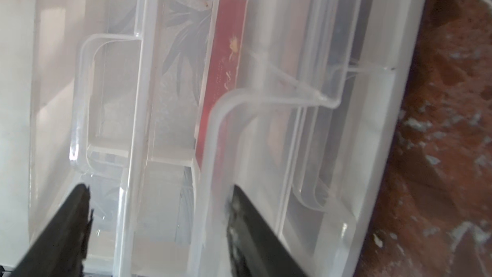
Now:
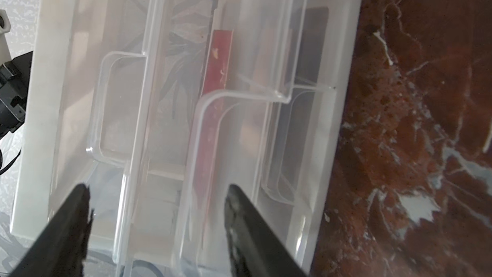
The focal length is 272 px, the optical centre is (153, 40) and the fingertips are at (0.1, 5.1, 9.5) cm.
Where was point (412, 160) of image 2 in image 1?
out of view
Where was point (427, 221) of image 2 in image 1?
out of view
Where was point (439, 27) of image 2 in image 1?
out of view
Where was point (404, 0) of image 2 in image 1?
out of view
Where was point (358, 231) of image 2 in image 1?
[432, 273]
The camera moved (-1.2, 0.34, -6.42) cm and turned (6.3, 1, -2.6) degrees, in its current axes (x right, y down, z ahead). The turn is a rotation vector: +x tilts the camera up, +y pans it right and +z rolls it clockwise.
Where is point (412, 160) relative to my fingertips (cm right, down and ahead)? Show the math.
Same point in image 1: out of view, so can't triangulate
Estimated depth: about 15.8 cm
Right of the camera: about 15.1 cm
Down from the camera: about 6.5 cm
From the fingertips = (right, down, depth) - fingertips = (15.1, 6.5, 15.8) - (0.1, 5.1, 9.5) = (15.0, 1.4, 6.3) cm
Between the fingers? no
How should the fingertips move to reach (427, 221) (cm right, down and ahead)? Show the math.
Same point in image 1: out of view, so can't triangulate
Estimated depth: about 14.6 cm
Right of the camera: about 14.8 cm
Down from the camera: about 9.1 cm
From the fingertips = (right, down, depth) - fingertips = (14.8, 9.1, 14.6) - (0.1, 5.1, 9.5) = (14.7, 4.0, 5.1) cm
Between the fingers? no
